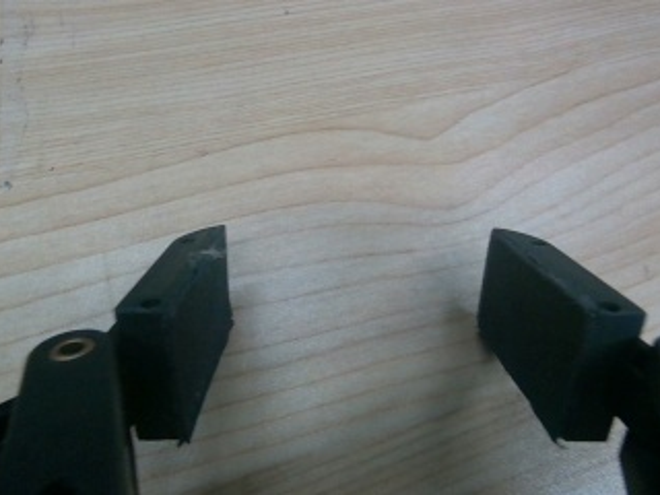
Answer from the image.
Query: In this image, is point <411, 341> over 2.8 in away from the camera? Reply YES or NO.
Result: YES
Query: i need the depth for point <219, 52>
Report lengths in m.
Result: Maybe 0.153 m.
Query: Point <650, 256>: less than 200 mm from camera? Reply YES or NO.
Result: YES
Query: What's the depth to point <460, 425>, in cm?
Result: About 9.8 cm from the camera.
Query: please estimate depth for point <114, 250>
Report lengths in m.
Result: Looks like 0.116 m.
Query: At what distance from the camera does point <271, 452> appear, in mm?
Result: Around 95 mm.
